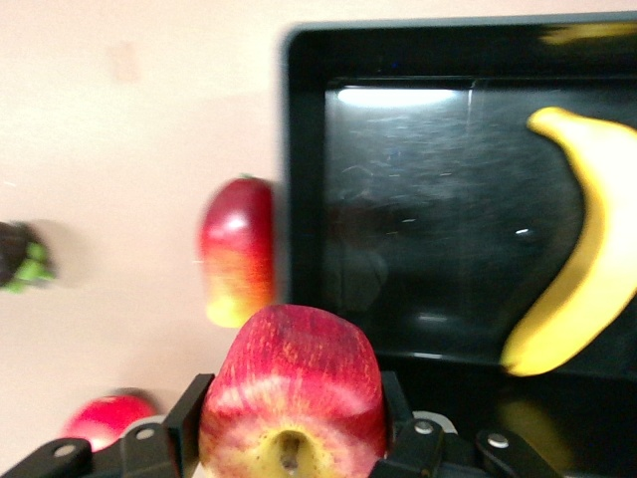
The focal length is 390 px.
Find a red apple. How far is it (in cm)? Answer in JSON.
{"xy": [291, 369], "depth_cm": 12.7}
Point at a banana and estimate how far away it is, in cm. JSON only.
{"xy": [587, 289], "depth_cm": 25.1}
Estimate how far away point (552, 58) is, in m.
0.215
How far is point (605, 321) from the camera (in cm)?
25.4
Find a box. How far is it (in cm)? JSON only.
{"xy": [418, 199], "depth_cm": 29.2}
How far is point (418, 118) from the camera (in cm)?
27.7
